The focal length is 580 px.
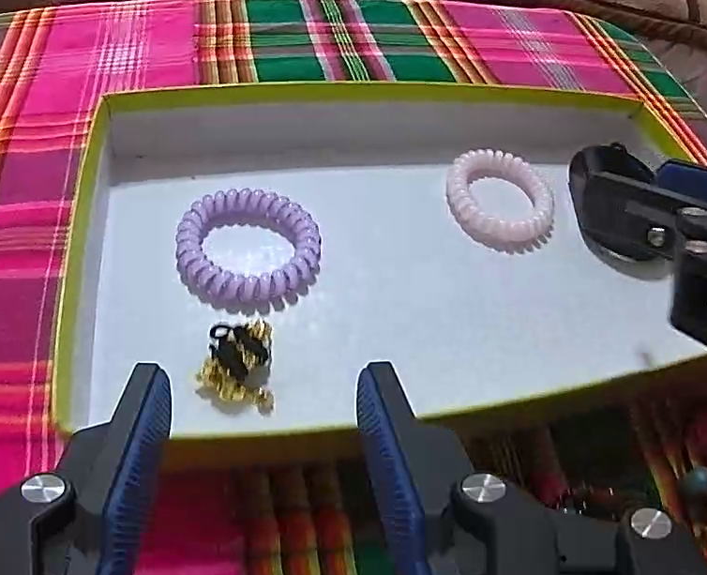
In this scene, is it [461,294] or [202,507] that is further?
[461,294]

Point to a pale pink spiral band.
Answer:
(500, 196)

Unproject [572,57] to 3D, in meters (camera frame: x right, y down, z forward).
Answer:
(0.160, -0.156, 0.365)

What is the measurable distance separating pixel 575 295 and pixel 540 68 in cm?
18.7

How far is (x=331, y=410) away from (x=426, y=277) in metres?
0.067

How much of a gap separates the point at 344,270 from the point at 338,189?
4.4 cm

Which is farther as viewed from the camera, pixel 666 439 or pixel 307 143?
pixel 307 143

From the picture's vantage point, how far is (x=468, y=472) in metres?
0.089

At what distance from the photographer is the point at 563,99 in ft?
0.885

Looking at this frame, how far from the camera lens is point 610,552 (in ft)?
0.246

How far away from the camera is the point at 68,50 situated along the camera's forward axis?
0.287 meters

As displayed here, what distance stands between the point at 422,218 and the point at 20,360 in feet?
0.545

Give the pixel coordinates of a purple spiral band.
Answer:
(247,247)

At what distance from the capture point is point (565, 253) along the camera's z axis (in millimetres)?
240

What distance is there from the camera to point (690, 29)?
745 millimetres

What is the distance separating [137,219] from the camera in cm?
21.7

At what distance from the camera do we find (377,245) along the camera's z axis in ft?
0.746

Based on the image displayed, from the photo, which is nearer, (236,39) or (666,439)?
(666,439)

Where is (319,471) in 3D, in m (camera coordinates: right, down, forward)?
(-0.009, 0.056, 0.170)
